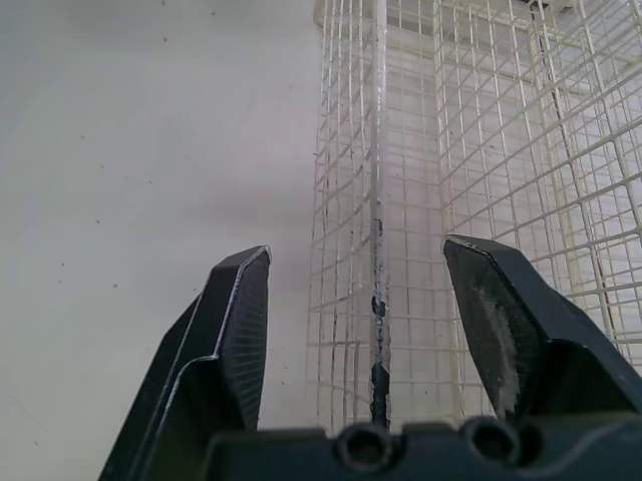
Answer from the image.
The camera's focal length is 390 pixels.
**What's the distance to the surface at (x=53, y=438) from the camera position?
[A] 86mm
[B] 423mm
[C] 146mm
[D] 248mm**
C

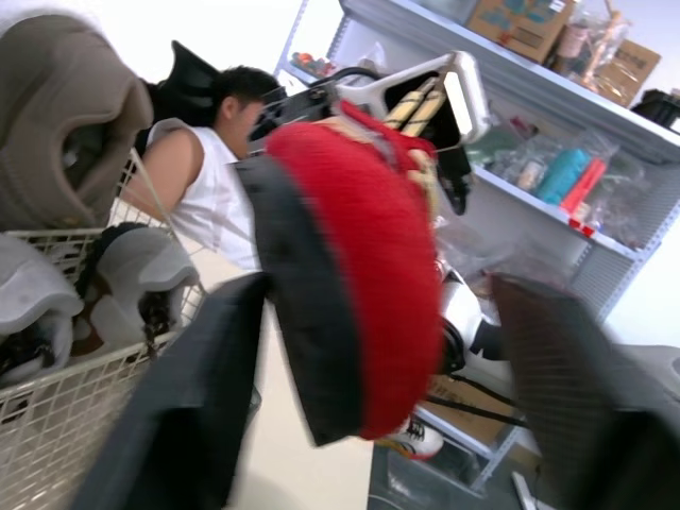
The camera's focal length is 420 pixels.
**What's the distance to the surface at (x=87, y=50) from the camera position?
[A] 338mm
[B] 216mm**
B

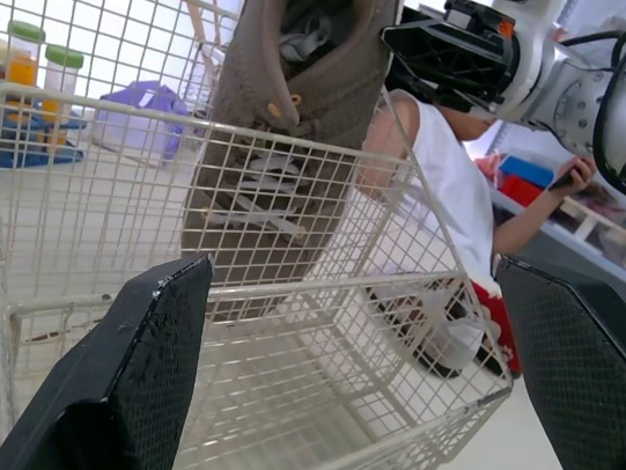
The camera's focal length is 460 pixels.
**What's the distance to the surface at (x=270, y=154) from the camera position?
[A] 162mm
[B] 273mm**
B

